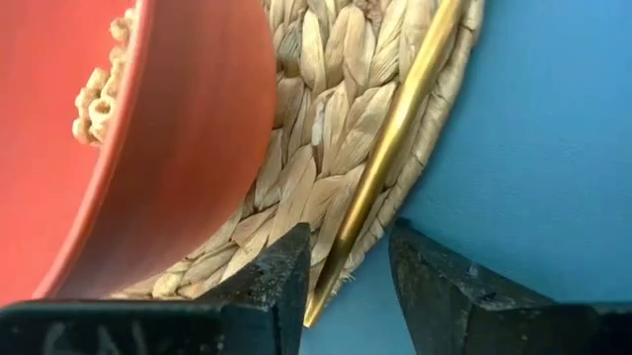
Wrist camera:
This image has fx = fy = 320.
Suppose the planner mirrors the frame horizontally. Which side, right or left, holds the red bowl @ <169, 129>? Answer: right
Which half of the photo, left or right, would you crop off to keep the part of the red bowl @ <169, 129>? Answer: right
